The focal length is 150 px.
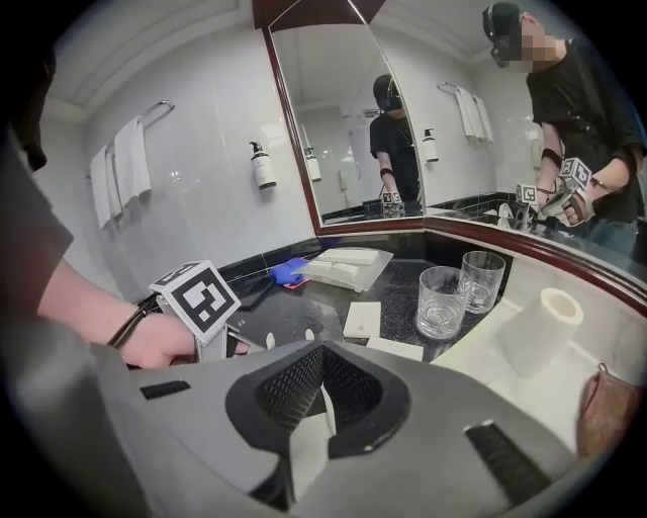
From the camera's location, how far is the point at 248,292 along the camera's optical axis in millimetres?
478

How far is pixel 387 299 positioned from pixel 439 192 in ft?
2.512

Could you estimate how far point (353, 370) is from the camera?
74mm

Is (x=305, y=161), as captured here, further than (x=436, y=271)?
Yes

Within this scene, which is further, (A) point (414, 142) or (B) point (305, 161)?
(B) point (305, 161)

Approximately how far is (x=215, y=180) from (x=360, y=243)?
0.570 meters

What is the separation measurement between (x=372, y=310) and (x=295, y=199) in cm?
46.1

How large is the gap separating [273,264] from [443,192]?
96.3cm

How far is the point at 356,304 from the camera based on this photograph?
31.3 centimetres

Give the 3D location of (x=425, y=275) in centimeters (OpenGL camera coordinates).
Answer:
(15.6, -2.0, -21.2)

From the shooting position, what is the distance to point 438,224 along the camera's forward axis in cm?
32.0

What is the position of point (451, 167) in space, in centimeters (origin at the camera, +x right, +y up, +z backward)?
(72.9, 55.0, -64.3)

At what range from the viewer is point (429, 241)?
1.204 feet

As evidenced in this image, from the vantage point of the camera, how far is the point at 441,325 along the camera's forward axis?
0.612 feet

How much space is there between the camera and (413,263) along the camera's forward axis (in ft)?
1.364

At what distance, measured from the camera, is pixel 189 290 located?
11.9cm

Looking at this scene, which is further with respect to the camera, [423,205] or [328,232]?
[328,232]

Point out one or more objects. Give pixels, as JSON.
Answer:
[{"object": "twin glass", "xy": [482, 280]}, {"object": "clear glass tumbler", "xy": [442, 303]}]
